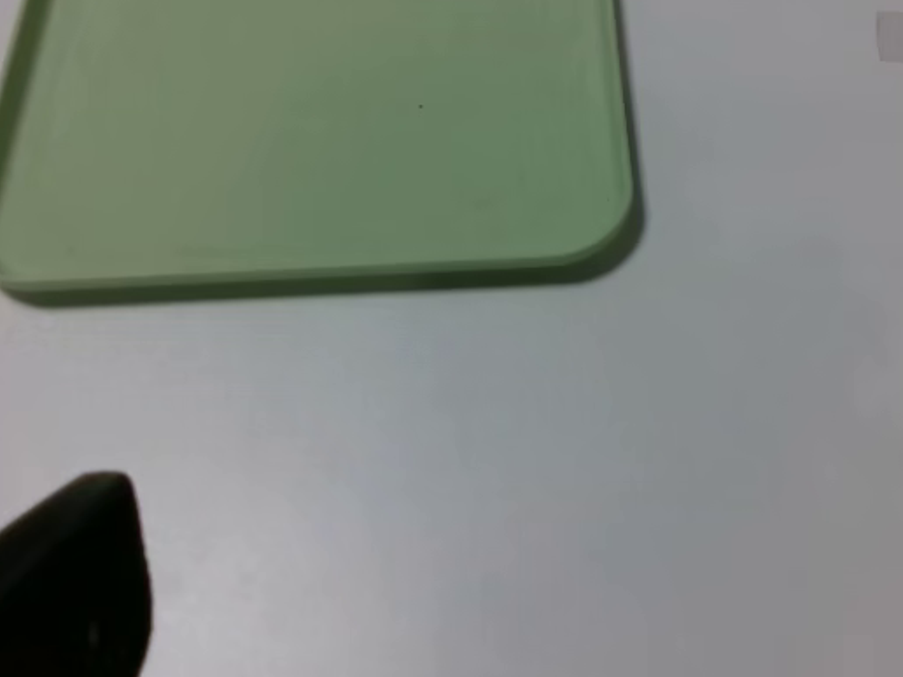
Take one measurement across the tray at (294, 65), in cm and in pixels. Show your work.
Actual span: about 27.5 cm
Opposite edges: (6, 71), (620, 71)
Span in pixels = 620 - 6 = 614 px
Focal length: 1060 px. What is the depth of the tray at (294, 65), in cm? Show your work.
Distance from the camera = focal length * actual span / span in pixels = 1060 * 27.5 / 614 = 47.5 cm
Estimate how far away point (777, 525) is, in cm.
35.3
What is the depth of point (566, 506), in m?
0.362
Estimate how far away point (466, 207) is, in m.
0.434
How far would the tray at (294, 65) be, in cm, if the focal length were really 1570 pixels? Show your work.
Distance from the camera = focal length * actual span / span in pixels = 1570 * 27.5 / 614 = 70.3 cm
